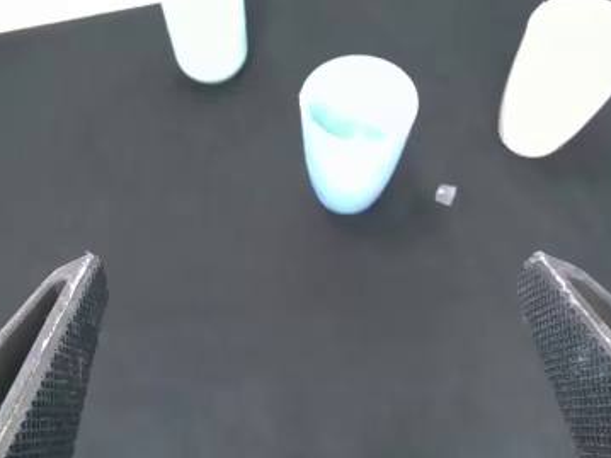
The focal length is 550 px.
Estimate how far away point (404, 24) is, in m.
0.53
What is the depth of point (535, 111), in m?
0.41
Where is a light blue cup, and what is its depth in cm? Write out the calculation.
Position in the image: (358, 96)
Edges: (359, 55), (359, 211)
Size in the image = 211 − 55 = 156 px
Actual size ≈ 11.4 cm
Distance from the camera = focal length × actual size / size in the image = 550 × 11.4 / 156 = 40.2 cm
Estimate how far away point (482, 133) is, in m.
0.47
